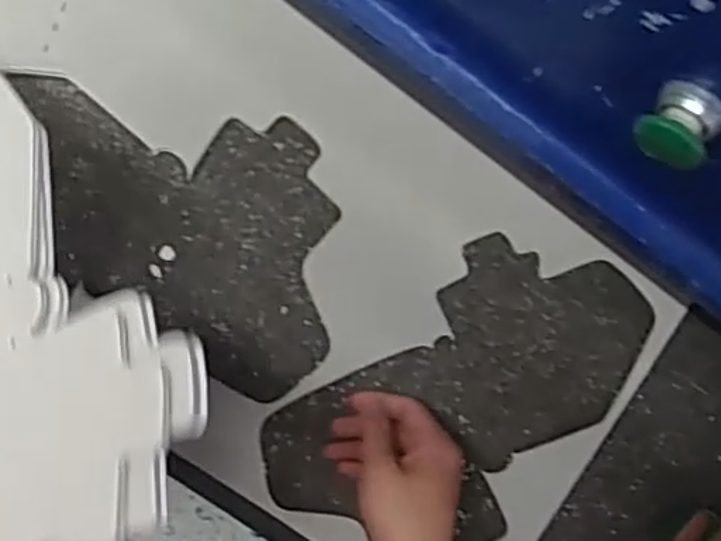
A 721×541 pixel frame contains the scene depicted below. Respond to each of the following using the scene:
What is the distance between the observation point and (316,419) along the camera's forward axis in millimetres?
606

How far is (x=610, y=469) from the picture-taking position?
0.630 meters

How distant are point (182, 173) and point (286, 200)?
7.6 cm

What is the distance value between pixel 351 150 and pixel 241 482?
0.835ft

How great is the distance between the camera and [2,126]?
0.438 metres

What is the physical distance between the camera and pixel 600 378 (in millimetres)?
635

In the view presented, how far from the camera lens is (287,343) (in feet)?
1.994

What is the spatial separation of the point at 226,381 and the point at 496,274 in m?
0.218

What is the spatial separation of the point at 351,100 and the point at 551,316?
0.723 ft

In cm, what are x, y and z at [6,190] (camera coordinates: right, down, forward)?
(-17.7, -3.7, 42.8)

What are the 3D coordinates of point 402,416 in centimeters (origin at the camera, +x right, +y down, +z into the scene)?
(2.9, 10.2, 56.5)

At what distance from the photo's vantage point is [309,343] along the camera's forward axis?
0.608m

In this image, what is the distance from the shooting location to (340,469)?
1.943 feet

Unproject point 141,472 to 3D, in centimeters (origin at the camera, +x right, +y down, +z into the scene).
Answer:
(-9.6, 9.0, 36.2)

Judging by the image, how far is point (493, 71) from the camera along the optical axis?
516mm

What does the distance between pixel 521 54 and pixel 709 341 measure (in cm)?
29.9

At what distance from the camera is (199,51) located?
0.618 meters

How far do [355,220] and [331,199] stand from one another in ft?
0.076
